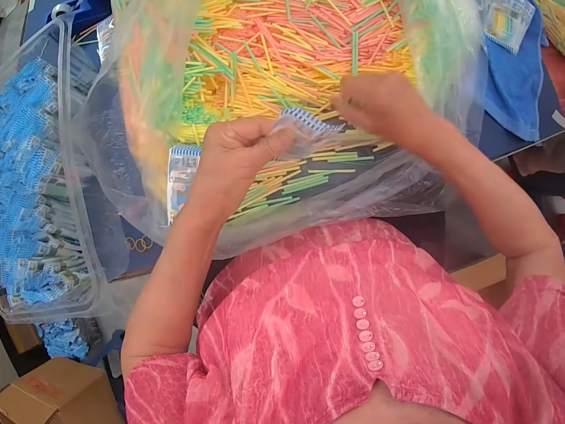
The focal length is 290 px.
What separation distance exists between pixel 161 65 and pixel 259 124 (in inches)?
6.67

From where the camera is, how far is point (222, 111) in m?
0.376

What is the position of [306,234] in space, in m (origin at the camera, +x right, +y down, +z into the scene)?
(0.029, 0.027, 0.352)

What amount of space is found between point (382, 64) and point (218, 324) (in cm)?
37.9

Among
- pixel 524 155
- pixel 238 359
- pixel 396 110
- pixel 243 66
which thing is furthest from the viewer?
pixel 524 155

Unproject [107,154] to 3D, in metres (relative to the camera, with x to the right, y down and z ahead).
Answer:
(-0.228, -0.071, 0.322)

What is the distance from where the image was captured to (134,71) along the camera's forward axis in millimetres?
316

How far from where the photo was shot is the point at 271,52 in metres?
0.346

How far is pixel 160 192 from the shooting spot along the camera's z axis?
1.228 ft

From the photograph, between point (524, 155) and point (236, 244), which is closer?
point (236, 244)

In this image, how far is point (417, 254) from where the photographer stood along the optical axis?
320 mm

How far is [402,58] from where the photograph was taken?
12.97 inches

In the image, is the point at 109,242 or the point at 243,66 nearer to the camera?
the point at 243,66

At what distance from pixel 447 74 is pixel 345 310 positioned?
31.3cm

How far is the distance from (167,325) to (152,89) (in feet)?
0.935

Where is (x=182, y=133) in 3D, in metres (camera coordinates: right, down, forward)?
(-0.131, -0.102, 0.357)

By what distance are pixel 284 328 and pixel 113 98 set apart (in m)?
0.334

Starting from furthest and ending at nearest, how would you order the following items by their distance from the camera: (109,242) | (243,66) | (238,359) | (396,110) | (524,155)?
(524,155)
(109,242)
(243,66)
(396,110)
(238,359)

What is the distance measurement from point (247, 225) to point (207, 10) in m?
0.289

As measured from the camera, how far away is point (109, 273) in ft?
1.337

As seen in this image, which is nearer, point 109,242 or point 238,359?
point 238,359

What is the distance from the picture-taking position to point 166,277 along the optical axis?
271 millimetres

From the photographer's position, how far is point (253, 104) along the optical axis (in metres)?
0.369
